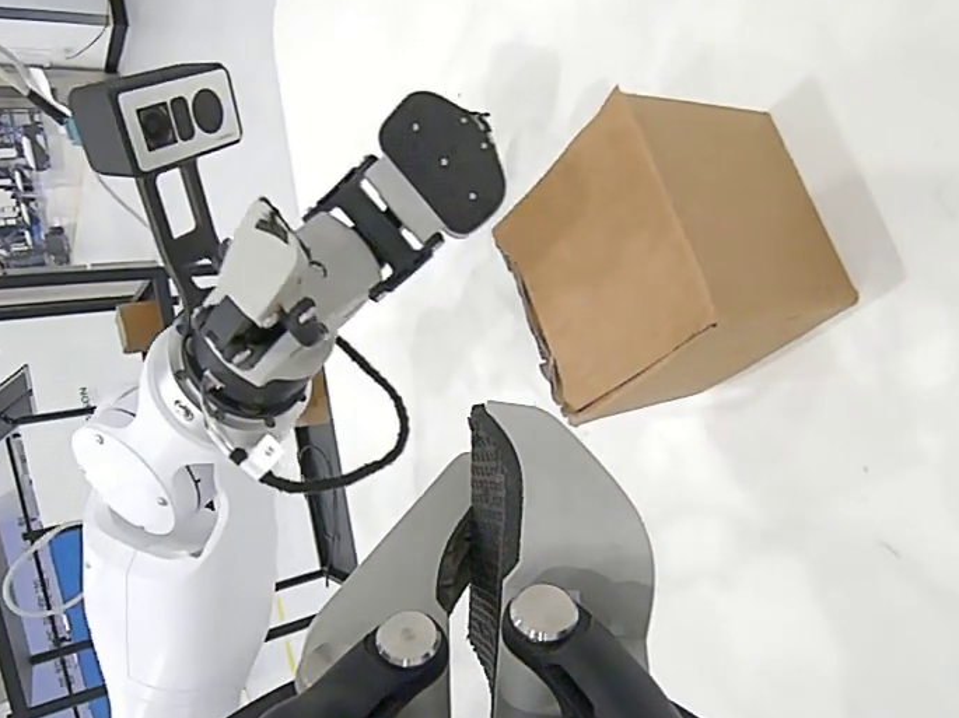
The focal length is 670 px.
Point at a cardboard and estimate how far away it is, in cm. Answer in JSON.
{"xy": [676, 249], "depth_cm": 19.6}
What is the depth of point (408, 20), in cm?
42.6
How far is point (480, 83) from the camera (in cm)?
37.9
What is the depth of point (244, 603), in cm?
40.1
